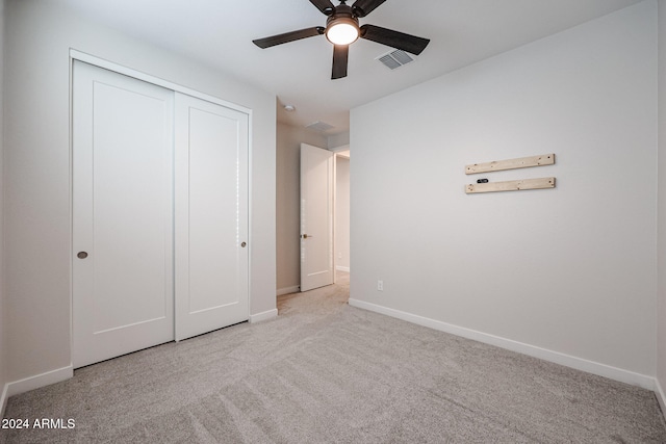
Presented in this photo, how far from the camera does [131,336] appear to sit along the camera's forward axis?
2400 millimetres

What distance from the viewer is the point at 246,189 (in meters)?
3.11

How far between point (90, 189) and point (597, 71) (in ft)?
13.0

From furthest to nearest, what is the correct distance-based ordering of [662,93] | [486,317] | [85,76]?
1. [486,317]
2. [85,76]
3. [662,93]

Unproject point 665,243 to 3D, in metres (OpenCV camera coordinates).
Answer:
(2.02, 0.13, 1.71)

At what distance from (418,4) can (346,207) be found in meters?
4.82

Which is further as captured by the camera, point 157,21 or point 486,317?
point 486,317

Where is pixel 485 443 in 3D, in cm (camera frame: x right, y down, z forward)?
(79, 115, 146)

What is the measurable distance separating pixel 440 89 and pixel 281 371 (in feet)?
10.1

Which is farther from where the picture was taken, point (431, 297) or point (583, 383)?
point (431, 297)

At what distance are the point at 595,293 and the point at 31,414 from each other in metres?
3.85

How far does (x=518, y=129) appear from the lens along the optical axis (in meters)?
2.46

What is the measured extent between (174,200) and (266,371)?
173cm

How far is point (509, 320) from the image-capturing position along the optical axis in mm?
2525

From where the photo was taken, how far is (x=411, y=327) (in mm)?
3051

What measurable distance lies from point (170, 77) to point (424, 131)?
2572mm

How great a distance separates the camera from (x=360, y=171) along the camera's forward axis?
3748mm

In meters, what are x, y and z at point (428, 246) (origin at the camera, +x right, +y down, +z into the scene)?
(1.04, 0.27, 3.07)

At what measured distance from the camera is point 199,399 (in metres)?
1.80

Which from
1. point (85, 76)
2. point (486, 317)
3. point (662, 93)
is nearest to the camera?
point (662, 93)

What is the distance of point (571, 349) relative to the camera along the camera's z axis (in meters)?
2.22

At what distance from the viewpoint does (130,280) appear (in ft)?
7.83
